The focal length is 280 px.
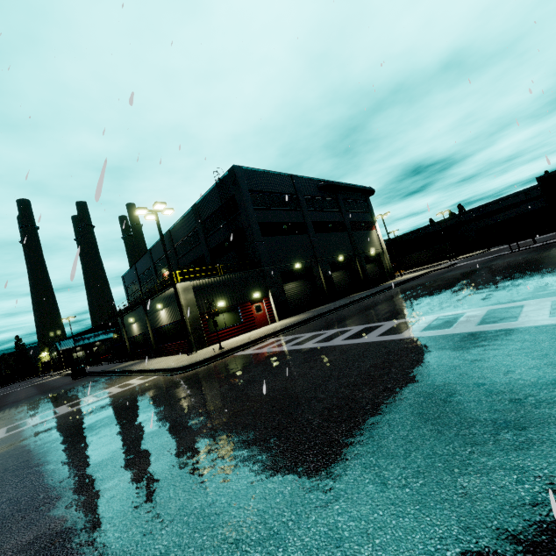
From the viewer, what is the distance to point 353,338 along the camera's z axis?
9830mm

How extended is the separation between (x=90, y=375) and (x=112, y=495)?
1215 inches

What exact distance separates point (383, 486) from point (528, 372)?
3.02 m

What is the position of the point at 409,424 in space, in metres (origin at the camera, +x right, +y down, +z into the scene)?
(1.70, 1.90, 3.65)

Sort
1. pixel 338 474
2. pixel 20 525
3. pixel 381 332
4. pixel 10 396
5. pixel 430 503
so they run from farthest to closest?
pixel 10 396 > pixel 381 332 > pixel 20 525 > pixel 338 474 > pixel 430 503

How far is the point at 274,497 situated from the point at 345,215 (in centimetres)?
3677

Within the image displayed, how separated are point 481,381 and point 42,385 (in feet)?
164

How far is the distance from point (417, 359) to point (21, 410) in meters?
22.2

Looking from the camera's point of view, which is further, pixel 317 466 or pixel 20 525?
pixel 20 525

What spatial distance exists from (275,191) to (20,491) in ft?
90.9

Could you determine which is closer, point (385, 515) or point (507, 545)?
point (507, 545)

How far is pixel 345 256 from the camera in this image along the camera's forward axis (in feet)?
114

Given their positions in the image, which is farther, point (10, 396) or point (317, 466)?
point (10, 396)

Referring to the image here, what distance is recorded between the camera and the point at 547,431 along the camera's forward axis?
2.82 meters

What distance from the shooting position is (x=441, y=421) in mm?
3500

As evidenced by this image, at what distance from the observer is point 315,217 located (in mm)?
32717

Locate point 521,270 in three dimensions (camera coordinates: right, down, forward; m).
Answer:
(12.71, -0.40, 14.67)

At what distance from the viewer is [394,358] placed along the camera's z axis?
6.47 metres

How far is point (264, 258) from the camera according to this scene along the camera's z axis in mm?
25514

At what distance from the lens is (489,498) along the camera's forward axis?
7.44ft

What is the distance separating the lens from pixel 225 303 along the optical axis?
71.9 ft

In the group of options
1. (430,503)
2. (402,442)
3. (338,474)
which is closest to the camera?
(430,503)

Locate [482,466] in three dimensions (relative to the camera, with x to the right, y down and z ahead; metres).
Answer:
(1.90, 1.75, 2.61)
